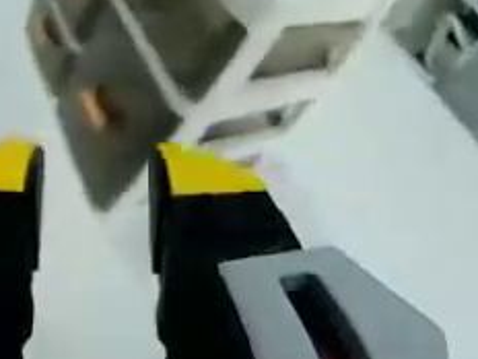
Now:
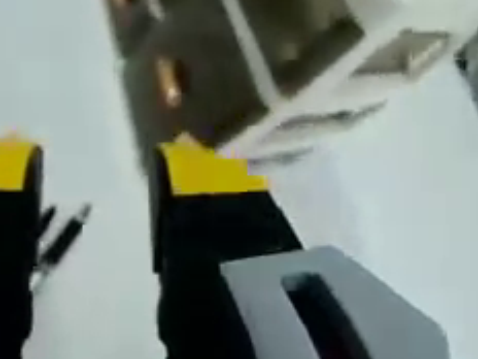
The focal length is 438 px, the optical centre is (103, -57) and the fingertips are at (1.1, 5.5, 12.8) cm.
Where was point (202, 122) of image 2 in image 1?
[131, 137]
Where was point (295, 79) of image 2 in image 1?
[198, 88]
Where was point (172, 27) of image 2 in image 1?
[90, 59]
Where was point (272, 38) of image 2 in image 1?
[172, 53]
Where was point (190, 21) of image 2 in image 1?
[104, 50]
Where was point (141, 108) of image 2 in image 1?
[75, 136]
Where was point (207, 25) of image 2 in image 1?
[117, 51]
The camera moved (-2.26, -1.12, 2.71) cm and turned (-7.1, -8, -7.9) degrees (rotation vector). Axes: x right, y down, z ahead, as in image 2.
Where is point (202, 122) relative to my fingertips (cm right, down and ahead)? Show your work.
Match in image 1: (131, 137)
Lens distortion: too large to triangulate
Estimated depth ≈ 25.0 cm
Right of the camera ≈ 6.2 cm
Down from the camera ≈ 11.1 cm
From the fingertips = (right, down, depth) - fingertips = (6.2, 11.1, 25.0) - (1.1, 5.5, 12.8) = (5.1, 5.6, 12.2) cm
Would closing now pinch that exact spot? no
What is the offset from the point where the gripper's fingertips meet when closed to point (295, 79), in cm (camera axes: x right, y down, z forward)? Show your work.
Match in image 1: (198, 88)
Lens distortion: too large to triangulate
Estimated depth ≈ 19.5 cm
Right of the camera ≈ 9.6 cm
Down from the camera ≈ 6.7 cm
From the fingertips = (right, down, depth) - fingertips = (9.6, 6.7, 19.5) - (1.1, 5.5, 12.8) = (8.5, 1.2, 6.7) cm
Would closing now pinch that exact spot? no
